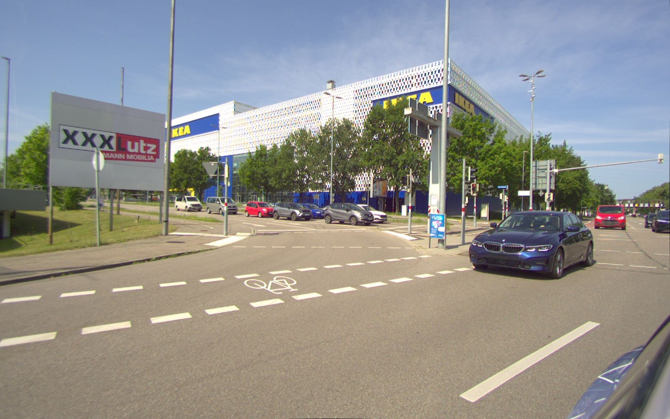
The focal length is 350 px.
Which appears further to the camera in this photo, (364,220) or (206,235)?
(364,220)

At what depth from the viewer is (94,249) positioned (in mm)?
9921

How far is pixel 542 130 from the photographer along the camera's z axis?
52506mm

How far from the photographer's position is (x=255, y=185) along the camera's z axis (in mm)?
77632

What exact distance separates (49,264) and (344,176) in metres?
56.7

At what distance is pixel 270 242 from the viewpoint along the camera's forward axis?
45.0ft

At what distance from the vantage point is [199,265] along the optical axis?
8.43m

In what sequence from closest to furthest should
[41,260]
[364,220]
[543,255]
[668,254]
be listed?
1. [543,255]
2. [41,260]
3. [668,254]
4. [364,220]

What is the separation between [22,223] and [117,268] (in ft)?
112

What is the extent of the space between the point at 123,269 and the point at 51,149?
40.2ft

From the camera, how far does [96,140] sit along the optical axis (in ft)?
56.7

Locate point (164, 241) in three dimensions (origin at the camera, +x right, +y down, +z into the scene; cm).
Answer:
(-602, 124, 1255)

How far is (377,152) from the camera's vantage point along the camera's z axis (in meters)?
58.0

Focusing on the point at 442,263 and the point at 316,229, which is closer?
the point at 442,263

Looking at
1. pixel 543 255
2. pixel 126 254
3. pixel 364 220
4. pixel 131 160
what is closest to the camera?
pixel 543 255

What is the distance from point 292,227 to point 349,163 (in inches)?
1608

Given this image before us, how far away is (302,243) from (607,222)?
87.6 ft

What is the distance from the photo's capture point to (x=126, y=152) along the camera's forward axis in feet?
59.6

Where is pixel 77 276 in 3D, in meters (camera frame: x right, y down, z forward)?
(-5.17, 1.39, 7.07)

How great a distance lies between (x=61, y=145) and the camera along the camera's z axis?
16303mm

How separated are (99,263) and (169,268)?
66.5 inches

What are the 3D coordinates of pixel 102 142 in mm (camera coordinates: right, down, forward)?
(-11470, -3055, 17450)
